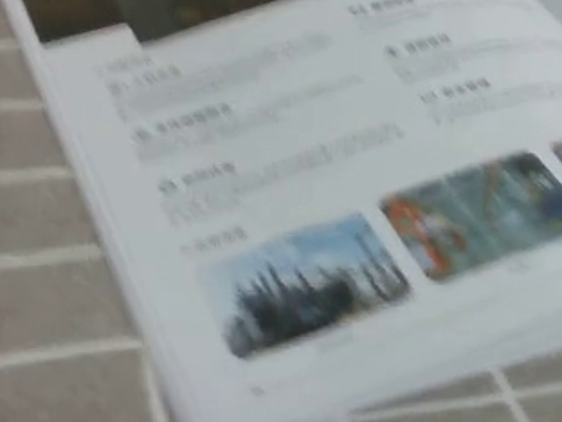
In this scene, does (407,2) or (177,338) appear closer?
(177,338)

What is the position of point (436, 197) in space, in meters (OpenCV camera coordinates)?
(0.052, -0.005, 0.358)

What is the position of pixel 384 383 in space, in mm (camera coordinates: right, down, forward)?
(30, 50, 311)

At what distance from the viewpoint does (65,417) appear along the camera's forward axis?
1.000 feet

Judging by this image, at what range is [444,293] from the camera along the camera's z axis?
0.331m

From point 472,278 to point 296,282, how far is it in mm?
55

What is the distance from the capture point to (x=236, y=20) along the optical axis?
438 mm

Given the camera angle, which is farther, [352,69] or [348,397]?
[352,69]

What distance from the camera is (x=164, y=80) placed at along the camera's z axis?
0.417 meters

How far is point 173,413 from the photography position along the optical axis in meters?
0.305

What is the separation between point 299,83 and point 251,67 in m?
0.022

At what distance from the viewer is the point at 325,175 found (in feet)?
1.218

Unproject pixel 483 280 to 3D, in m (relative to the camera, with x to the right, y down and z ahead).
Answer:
(0.063, 0.021, 0.333)

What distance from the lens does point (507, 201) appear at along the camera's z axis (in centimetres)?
35.4

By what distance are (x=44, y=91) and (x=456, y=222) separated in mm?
169

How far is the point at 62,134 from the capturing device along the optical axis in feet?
1.308

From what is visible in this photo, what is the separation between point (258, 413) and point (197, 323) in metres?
0.039

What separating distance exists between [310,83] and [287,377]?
134 millimetres

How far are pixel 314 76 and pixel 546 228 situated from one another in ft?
0.367

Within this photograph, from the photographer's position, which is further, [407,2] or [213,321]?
[407,2]

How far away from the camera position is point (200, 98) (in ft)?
1.335
